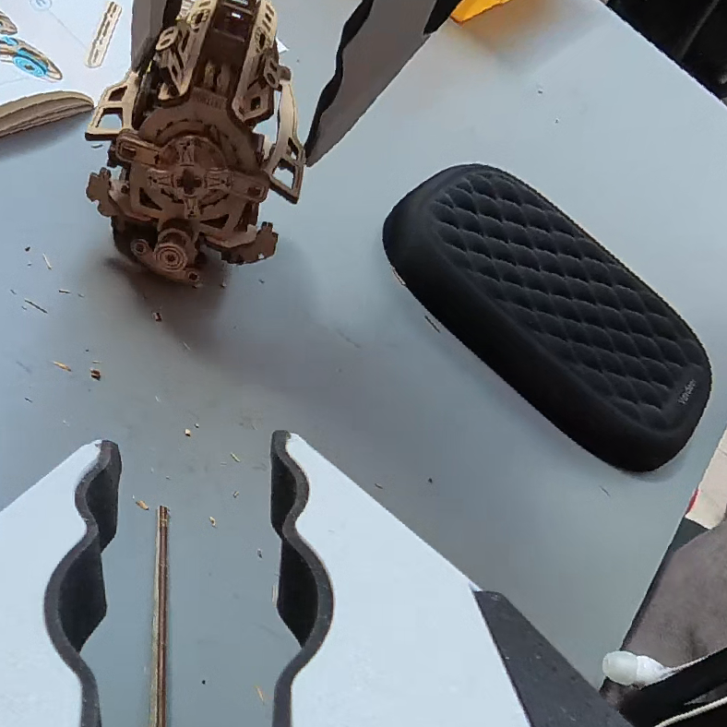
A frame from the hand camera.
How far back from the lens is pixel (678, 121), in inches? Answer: About 27.1 in
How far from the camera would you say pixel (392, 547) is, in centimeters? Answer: About 10.2 cm
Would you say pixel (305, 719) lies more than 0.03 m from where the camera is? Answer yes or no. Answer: Yes
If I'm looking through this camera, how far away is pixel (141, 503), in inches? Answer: About 9.5 in
